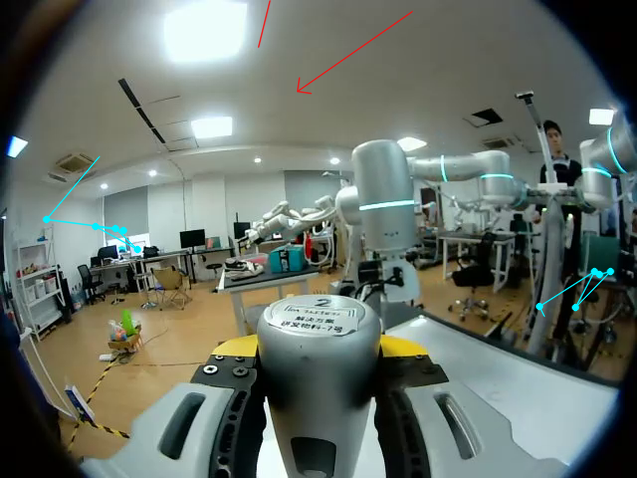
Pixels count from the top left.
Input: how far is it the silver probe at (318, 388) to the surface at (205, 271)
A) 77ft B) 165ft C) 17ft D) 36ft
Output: C)
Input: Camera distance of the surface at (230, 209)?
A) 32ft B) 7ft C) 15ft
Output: C)
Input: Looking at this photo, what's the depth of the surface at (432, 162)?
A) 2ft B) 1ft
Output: A)
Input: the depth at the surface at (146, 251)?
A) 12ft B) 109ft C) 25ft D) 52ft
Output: A)
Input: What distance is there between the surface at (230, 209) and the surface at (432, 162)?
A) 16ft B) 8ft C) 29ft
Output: A)
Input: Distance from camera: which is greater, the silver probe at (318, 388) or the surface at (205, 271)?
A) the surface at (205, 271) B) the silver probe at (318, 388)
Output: A)
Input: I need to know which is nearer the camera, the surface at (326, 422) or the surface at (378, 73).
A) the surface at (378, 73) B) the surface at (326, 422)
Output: B)
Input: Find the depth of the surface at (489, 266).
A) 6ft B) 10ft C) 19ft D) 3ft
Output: A)
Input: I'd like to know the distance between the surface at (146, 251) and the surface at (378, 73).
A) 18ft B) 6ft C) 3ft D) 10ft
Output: A)
